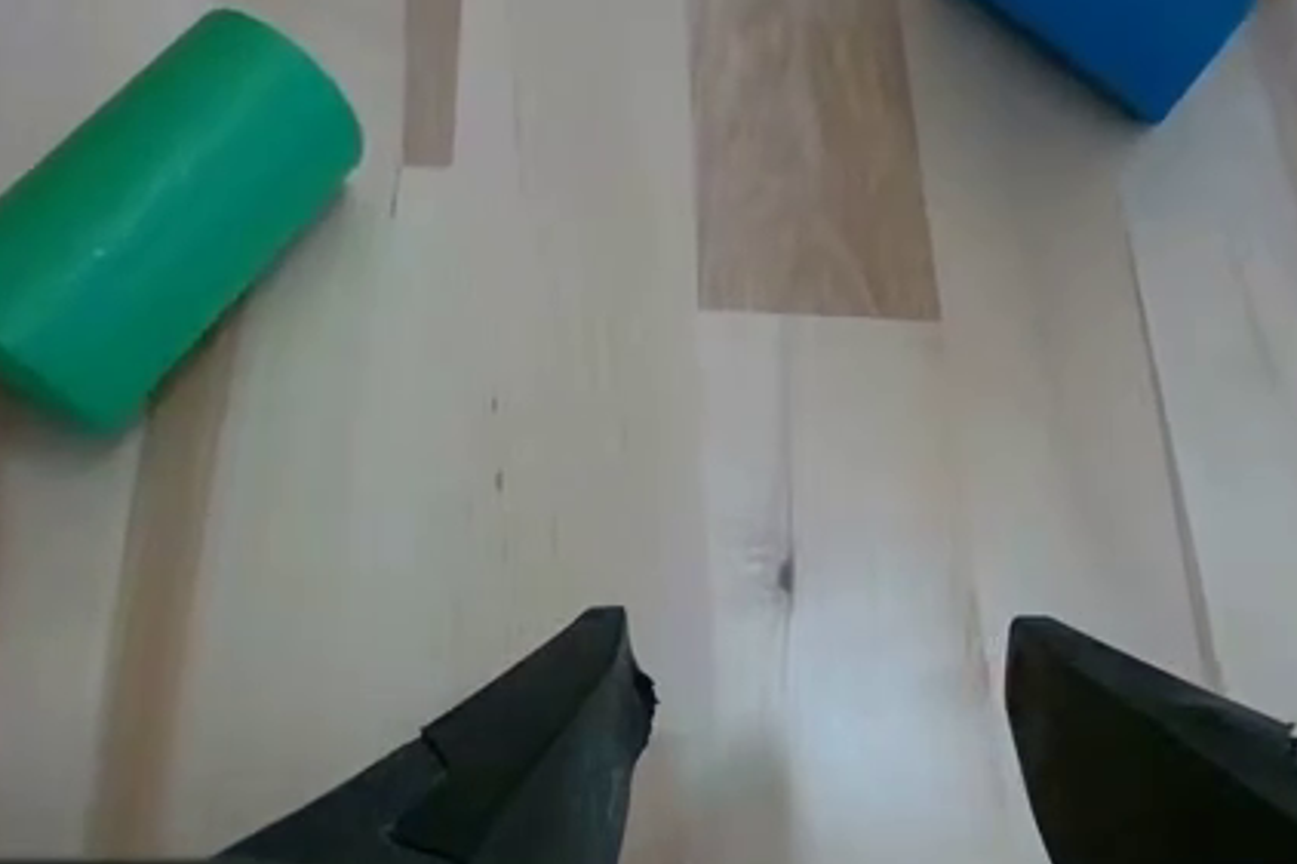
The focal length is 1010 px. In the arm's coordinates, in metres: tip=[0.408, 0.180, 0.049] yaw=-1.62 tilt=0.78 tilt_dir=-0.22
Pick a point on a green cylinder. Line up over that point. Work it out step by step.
Green cylinder: pixel (90, 275)
Going straight down, the gripper lands at: (749, 730)
Offset right in the picture ≈ -0.095 m
Offset up in the picture ≈ 0.052 m
Picture right, in the arm's axes = (cos(yaw), sin(yaw)) = (cos(-1.62), sin(-1.62)) = (-0.049, -0.999)
Picture up, in the arm's axes = (-sin(yaw), cos(yaw)) = (0.999, -0.049)
Move = offset right * picture right + offset up * picture up = -0.095 * (-0.049, -0.999) + 0.052 * (0.999, -0.049) = (0.057, 0.092) m
New position = tip + move = (0.408, 0.180) + (0.057, 0.092) = (0.465, 0.272) m
Distance to move = sqrt(0.057^2 + 0.092^2) = 0.108 m
Lined up before moving (within 0.02 m)? 0.108 >= 0.02, so no
